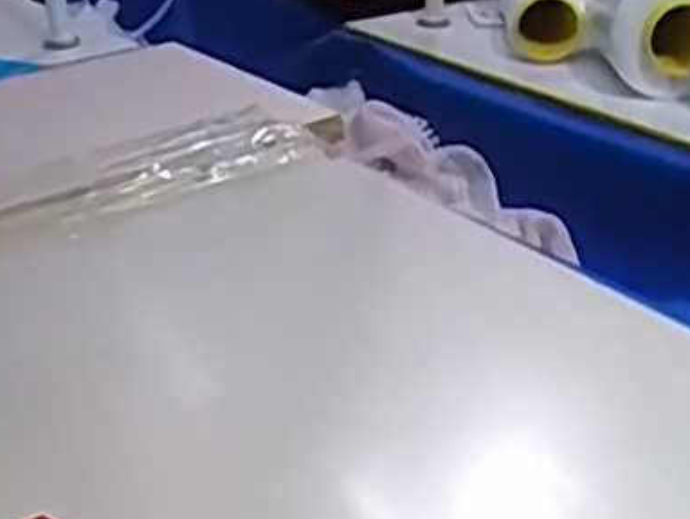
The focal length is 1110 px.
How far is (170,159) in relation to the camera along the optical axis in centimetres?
66.8

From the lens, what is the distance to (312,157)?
0.66 m

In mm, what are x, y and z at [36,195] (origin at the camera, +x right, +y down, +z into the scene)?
(-175, -37, 640)

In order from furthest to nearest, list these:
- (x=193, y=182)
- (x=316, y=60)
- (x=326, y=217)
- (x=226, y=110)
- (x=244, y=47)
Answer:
(x=244, y=47), (x=316, y=60), (x=226, y=110), (x=193, y=182), (x=326, y=217)

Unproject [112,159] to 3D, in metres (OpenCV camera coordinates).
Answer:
(-0.138, -0.060, 0.669)

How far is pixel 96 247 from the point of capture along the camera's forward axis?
1.937 ft

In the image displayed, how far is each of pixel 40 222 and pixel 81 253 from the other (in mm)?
36

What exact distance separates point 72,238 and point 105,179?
6.1 cm

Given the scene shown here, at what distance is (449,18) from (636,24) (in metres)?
0.25

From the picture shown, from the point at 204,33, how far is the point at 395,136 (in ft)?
1.28

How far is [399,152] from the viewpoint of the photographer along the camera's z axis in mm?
846

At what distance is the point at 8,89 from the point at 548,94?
1.300ft

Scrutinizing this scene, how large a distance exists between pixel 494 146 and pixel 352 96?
0.517ft

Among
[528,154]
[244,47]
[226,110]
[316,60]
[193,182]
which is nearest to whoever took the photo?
[193,182]

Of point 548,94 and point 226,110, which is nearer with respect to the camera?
point 226,110

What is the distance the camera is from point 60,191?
2.101ft

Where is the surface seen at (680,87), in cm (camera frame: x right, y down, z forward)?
(23.7, -12.2, 76.7)

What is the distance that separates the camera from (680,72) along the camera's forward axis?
2.505ft

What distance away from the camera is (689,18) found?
0.74 m

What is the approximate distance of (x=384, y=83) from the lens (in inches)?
34.71

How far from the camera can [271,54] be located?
3.623ft

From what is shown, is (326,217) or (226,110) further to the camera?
(226,110)

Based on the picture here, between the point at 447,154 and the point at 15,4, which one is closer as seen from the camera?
the point at 447,154
